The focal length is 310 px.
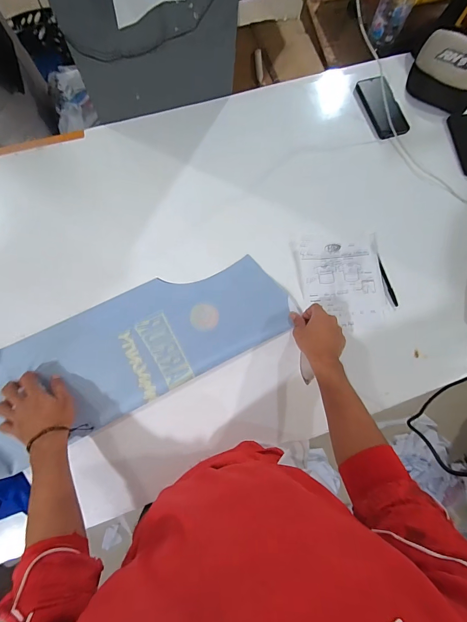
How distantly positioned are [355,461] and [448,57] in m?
0.949

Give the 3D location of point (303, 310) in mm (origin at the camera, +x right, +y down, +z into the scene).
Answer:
(146, -1, 645)

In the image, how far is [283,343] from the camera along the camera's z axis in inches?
24.44

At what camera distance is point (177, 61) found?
2.059 feet

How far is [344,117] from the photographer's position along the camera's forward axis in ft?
2.548

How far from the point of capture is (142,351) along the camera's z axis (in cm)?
60.6

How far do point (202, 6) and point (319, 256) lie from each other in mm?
504

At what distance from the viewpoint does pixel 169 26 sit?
1.858ft

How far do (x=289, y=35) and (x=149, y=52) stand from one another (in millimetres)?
589

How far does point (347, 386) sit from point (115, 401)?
0.416 meters

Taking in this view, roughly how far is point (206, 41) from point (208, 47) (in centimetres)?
1.3

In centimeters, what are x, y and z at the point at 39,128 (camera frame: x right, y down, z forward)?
(-73.1, -68.6, 117.2)

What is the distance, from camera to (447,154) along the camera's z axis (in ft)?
2.481

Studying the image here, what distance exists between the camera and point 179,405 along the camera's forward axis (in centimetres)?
59.2

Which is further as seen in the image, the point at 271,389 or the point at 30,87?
the point at 30,87

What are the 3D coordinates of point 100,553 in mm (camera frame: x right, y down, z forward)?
(-218, 399, 511)

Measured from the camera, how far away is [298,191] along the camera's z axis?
0.713 meters

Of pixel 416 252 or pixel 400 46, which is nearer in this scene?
pixel 416 252

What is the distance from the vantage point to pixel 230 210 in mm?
692

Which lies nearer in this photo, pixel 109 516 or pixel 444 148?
pixel 109 516

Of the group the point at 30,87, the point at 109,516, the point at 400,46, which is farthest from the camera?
the point at 30,87

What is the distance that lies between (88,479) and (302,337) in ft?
1.491

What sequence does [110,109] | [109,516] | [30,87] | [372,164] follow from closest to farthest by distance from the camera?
1. [109,516]
2. [110,109]
3. [372,164]
4. [30,87]
